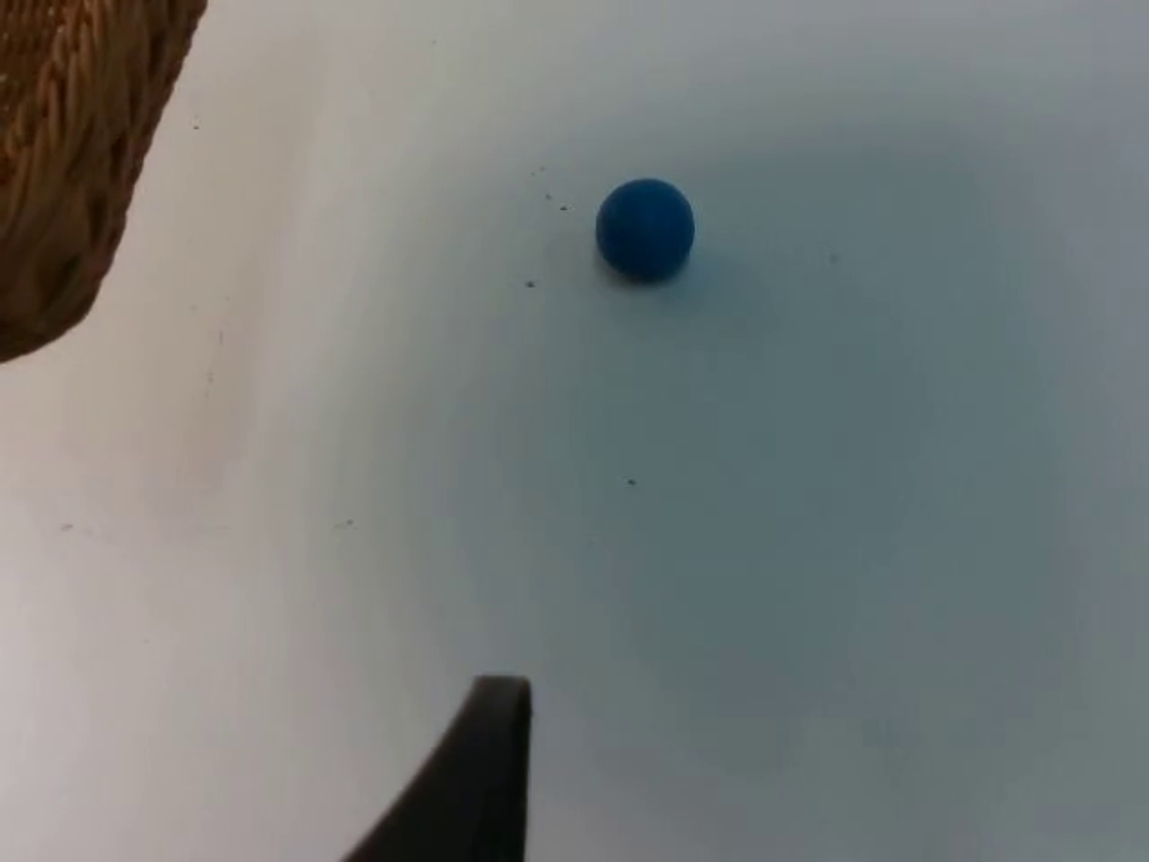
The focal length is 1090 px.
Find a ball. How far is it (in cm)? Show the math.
Location: (645, 227)
Opposite edges: (645, 178), (645, 284)
Apparent span = 284 - 178 = 106 px
Physical span: about 4.5 cm
Depth = focal length * physical span / apparent span = 1090 * 4.5 / 106 = 46.3 cm
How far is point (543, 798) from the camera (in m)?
0.377
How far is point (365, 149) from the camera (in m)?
0.561
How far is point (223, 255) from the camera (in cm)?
53.6
